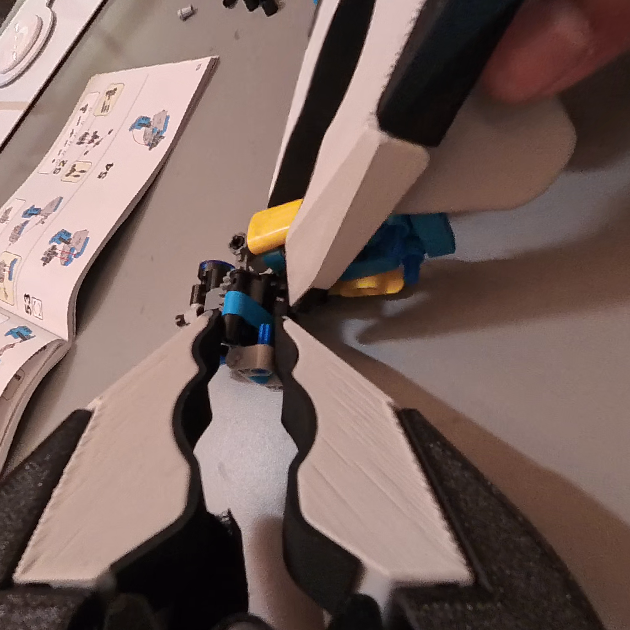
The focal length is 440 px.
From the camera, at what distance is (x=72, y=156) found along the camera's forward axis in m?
0.29

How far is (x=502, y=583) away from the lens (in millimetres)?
63

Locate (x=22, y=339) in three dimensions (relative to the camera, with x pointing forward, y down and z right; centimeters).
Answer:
(21.4, 1.3, -15.7)

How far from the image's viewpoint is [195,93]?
0.853ft

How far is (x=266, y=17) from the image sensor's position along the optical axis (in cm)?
26.5

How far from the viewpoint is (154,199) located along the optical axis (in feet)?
0.79

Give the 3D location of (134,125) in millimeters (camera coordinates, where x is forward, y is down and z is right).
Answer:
(275, -115, -115)

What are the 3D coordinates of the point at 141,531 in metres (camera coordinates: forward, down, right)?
(0.062, 0.034, -0.027)

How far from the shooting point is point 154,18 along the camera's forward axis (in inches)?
12.78

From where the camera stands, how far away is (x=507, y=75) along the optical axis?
95 mm

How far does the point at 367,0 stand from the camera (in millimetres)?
120

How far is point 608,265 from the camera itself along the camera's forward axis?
0.14m

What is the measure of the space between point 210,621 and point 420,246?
13.9 cm
